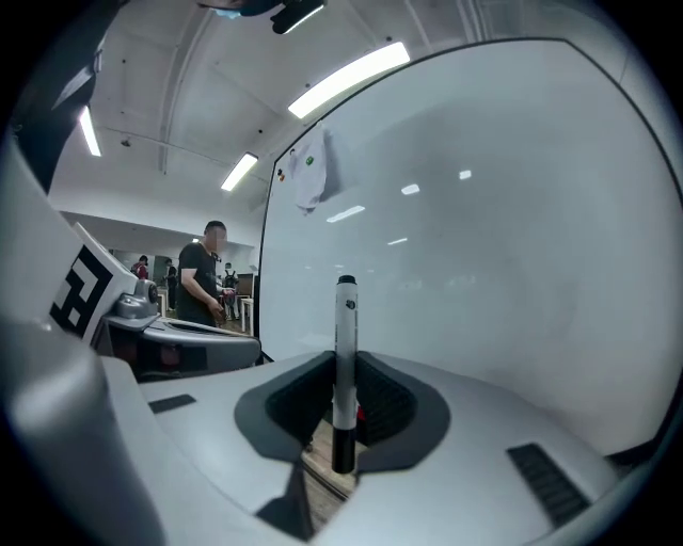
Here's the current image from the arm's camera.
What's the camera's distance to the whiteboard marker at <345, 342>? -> 11 centimeters
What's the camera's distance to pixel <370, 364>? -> 9 centimeters
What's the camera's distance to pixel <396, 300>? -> 25 centimeters
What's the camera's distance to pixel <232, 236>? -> 302 centimeters
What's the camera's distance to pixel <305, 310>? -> 40 centimeters
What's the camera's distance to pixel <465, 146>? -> 18 centimeters
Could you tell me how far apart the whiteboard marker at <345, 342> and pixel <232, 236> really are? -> 391 centimeters
